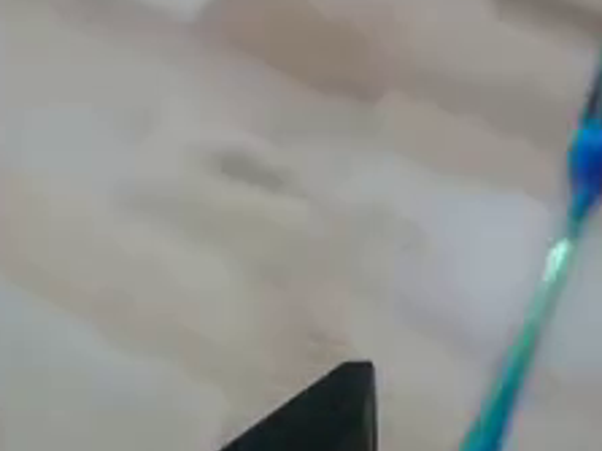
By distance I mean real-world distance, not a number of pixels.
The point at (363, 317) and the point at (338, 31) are 4.8 in apart.
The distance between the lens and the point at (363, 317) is 13.0 in.
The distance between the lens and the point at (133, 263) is 14.5 in.
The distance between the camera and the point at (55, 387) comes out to 14.3 in.
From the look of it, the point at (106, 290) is 14.5 in from the camera.
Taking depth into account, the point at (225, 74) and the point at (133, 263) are 3.4 in apart.
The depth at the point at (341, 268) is 13.4 in.
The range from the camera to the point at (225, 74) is 15.0 in.
